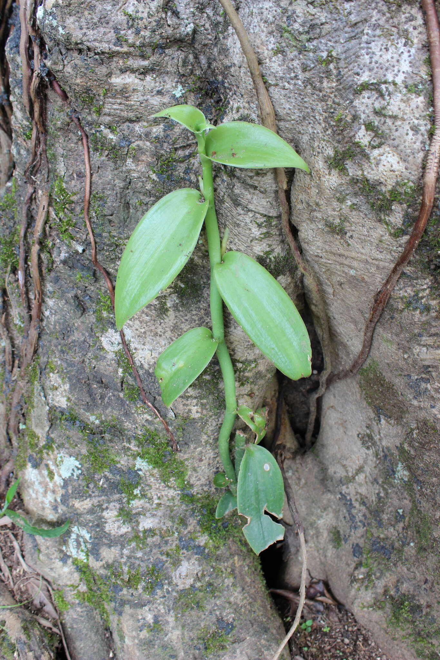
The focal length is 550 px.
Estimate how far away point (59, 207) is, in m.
0.55
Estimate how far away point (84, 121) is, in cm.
50.8
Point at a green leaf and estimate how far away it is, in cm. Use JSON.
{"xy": [158, 250], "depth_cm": 44.9}
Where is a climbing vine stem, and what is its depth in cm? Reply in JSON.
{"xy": [218, 317], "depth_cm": 51.5}
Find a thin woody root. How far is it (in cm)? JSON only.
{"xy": [102, 267], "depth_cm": 54.9}
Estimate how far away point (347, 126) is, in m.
0.44
